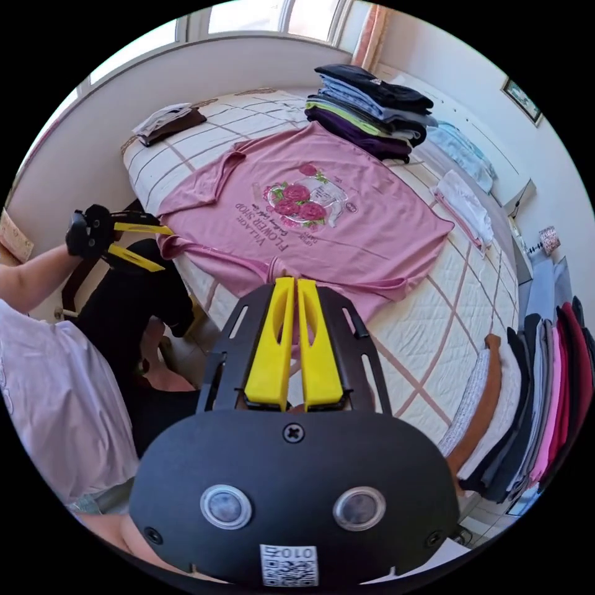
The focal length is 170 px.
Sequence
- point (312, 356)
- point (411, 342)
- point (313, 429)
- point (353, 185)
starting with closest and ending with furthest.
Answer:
point (313, 429)
point (312, 356)
point (411, 342)
point (353, 185)

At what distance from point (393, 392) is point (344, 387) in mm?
233

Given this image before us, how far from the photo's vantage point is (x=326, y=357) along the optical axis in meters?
0.074

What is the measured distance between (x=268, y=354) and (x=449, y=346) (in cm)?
36.3

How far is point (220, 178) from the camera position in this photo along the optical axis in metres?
0.278

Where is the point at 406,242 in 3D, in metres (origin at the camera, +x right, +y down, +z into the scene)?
(0.220, -0.127, 0.301)

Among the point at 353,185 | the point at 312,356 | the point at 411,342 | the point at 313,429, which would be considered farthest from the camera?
the point at 353,185

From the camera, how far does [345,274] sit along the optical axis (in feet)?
0.848

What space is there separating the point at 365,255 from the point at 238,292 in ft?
0.696

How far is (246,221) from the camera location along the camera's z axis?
0.864 ft

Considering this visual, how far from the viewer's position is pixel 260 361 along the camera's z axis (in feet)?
0.238

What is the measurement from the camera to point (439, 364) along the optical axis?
24.3 centimetres

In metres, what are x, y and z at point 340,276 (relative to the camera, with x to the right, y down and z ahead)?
(0.064, -0.042, 0.257)

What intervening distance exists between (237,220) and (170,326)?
0.548 metres

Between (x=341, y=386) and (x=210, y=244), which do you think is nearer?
(x=341, y=386)

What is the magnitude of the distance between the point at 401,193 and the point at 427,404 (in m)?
0.482

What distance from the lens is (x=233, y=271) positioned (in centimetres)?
24.0

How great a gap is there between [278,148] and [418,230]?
392 mm

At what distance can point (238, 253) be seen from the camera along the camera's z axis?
0.820 ft

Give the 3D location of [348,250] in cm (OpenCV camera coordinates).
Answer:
(8.3, -8.8, 27.0)

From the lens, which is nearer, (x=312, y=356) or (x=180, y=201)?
(x=312, y=356)

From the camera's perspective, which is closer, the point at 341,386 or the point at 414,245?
the point at 341,386

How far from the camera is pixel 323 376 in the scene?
0.222 ft
